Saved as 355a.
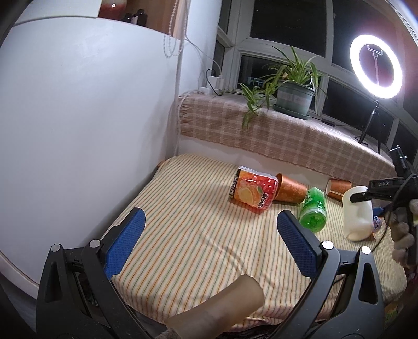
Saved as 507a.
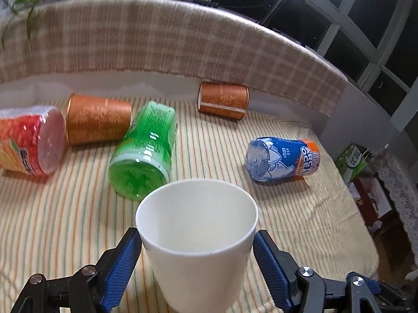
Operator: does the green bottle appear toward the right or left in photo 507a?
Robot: left
